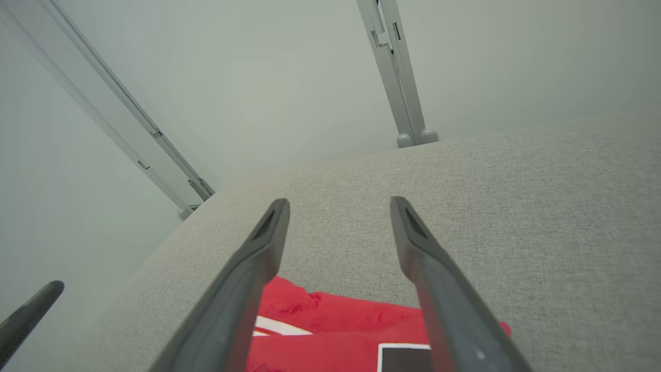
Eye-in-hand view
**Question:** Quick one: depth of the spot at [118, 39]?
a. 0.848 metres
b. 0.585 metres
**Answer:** a.

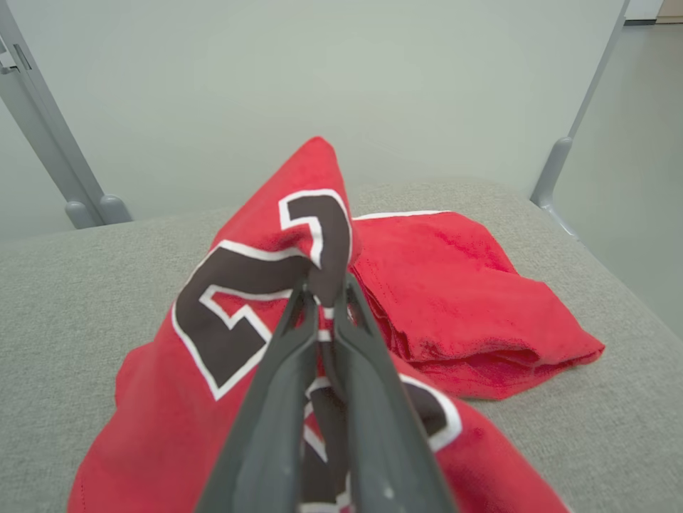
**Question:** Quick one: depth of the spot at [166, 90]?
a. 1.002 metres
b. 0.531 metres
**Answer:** b.

